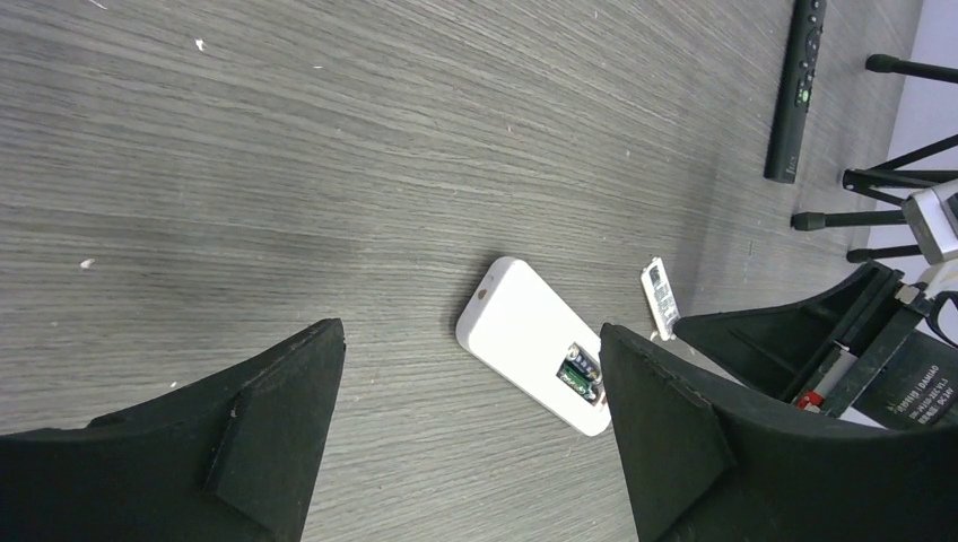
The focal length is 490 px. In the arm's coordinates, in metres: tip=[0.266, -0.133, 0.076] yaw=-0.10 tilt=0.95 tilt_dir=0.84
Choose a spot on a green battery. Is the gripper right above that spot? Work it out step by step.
Green battery: at (569, 377)
Where the gripper would land: (369, 298)
Error right in the picture: about 0.106 m
Error up in the picture: about -0.054 m
Picture right, in the arm's axes = (cos(yaw), sin(yaw)) = (cos(-0.10), sin(-0.10)) = (0.995, -0.100)
Picture up, in the arm's axes = (-sin(yaw), cos(yaw)) = (0.100, 0.995)
Move = error right * picture right + error up * picture up = 0.106 * (0.995, -0.100) + (-0.054) * (0.100, 0.995) = (0.100, -0.064) m
New position = tip + move = (0.266, -0.133) + (0.100, -0.064) = (0.366, -0.197) m
Distance to move = sqrt(0.100^2 + (-0.064)^2) = 0.119 m
Lined up (within 0.02 m)? 0.119 >= 0.02, so no
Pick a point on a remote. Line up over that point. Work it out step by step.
Remote: at (776, 174)
Where the gripper would land: (369, 298)
Error right in the picture: about 0.371 m
Error up in the picture: about 0.061 m
Picture right, in the arm's axes = (cos(yaw), sin(yaw)) = (cos(-0.10), sin(-0.10)) = (0.995, -0.100)
Picture up, in the arm's axes = (-sin(yaw), cos(yaw)) = (0.100, 0.995)
Move = error right * picture right + error up * picture up = 0.371 * (0.995, -0.100) + 0.061 * (0.100, 0.995) = (0.375, 0.024) m
New position = tip + move = (0.266, -0.133) + (0.375, 0.024) = (0.641, -0.109) m
Distance to move = sqrt(0.375^2 + 0.024^2) = 0.376 m
Lined up before the move (within 0.02 m)? 0.376 >= 0.02, so no
